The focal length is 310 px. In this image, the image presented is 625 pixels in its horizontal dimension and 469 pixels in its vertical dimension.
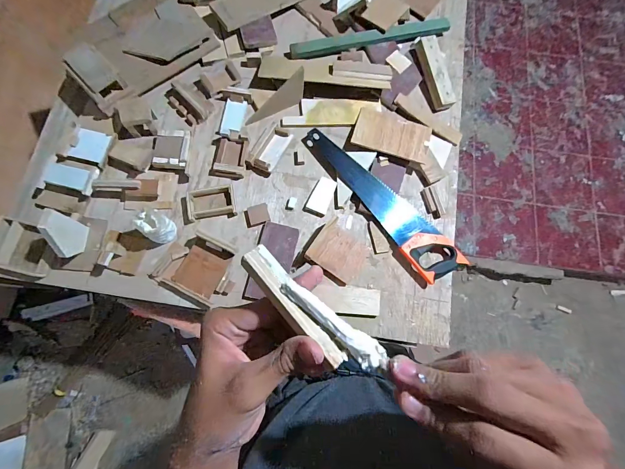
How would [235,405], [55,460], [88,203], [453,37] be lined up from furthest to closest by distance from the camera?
[55,460]
[453,37]
[88,203]
[235,405]

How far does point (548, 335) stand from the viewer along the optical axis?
146.8 cm

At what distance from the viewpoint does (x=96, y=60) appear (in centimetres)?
75.6

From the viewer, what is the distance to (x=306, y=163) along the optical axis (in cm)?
85.1

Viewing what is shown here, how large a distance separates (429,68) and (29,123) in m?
1.42

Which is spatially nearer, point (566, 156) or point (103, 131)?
point (103, 131)

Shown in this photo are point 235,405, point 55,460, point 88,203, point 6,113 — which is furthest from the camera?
point 55,460

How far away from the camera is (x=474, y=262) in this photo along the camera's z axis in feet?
4.71

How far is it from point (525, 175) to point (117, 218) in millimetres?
1745

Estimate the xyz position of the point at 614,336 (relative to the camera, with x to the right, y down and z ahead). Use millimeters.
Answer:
(1456, 493, 1492)

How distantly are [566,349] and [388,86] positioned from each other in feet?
4.92

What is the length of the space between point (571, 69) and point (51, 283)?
2.54 m

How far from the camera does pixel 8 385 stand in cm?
131.5

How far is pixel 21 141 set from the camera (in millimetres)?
1153

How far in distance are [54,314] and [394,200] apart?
4.850 ft

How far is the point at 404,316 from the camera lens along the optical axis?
2.551ft

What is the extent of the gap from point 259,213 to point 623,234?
5.701 ft

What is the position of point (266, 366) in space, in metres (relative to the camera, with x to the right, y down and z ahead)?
(-0.030, 0.086, 0.201)

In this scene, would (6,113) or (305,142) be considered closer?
(305,142)

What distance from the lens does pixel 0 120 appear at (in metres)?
1.08

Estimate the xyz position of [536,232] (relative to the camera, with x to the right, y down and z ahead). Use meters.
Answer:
(1.058, -0.007, 1.460)

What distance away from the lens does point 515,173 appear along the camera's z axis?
1542 mm

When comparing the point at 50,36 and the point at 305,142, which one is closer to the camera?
the point at 305,142
